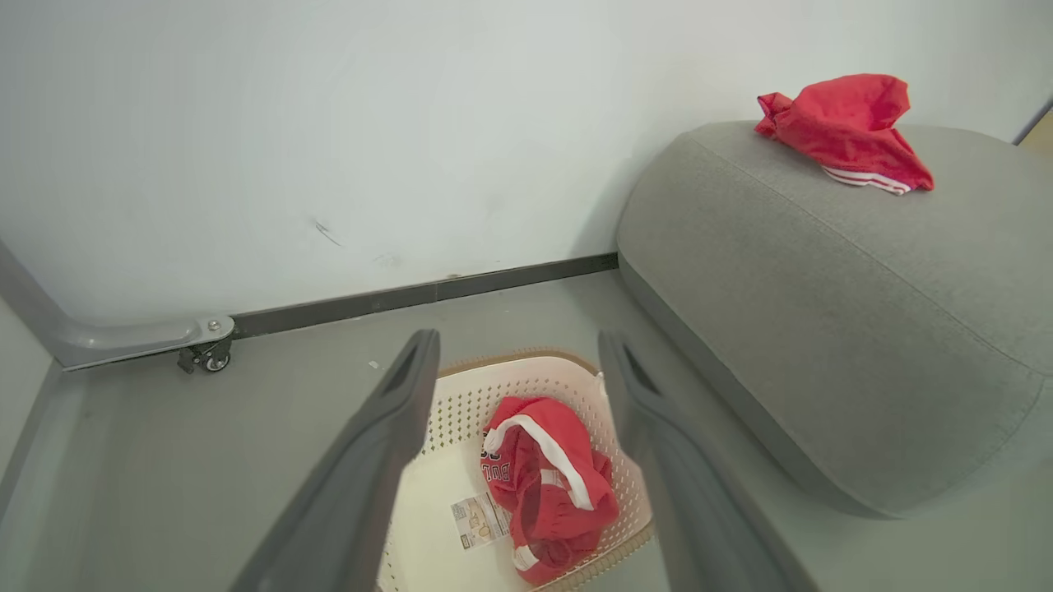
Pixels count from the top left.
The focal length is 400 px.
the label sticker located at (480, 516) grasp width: 2.3 in
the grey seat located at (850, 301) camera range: 16.6 in
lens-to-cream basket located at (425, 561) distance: 17.1 in
